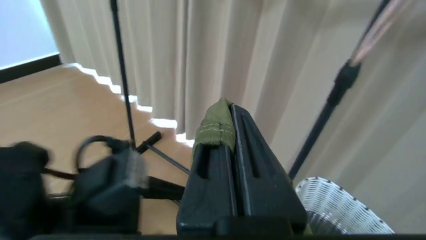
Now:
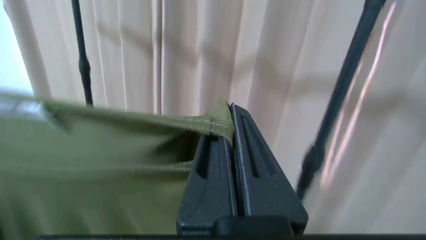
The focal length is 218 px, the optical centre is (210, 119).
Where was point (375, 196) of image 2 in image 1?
[394, 131]
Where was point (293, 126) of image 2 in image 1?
[323, 58]
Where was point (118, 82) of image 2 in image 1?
[144, 12]
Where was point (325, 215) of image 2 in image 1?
[340, 149]
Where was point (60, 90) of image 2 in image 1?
[84, 22]
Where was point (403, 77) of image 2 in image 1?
out of view
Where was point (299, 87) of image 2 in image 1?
[338, 13]
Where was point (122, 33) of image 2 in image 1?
out of view
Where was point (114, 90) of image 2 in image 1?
[139, 21]
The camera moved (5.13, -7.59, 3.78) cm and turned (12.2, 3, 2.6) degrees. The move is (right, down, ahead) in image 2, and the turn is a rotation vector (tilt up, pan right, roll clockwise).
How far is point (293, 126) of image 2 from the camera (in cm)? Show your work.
In image 1: (323, 58)
Lens distortion: small
With the camera's turn undone = (323, 58) rotated by (-12.2, -3, -2.6) degrees = (303, 102)
Shift in y = 102 - 126 = -24 px
Pixels from centre = 102 - 119 = -17 px
Depth = (focal length * move down - pixels from centre * move ahead) / shift = (218 * (-7.59) - (-17) * 3.78) / (-24) = (-1654.62 - (-64.26)) / (-24) = -1590.36 / (-24) = 66.3 cm
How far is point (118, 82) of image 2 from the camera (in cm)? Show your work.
In image 1: (144, 12)
Lens distortion: small
With the camera's turn undone = (144, 12) rotated by (-12.2, -3, -2.6) degrees = (133, 67)
Shift in x = 133 - 118 = 15 px
Pixels from centre = 133 - 210 = -77 px
Depth = (focal length * move right - pixels from centre * move ahead) / shift = (218 * 5.13 - (-77) * 3.78) / 15 = (1118.34 - (-291.06)) / 15 = 1409.4 / 15 = 94.0 cm
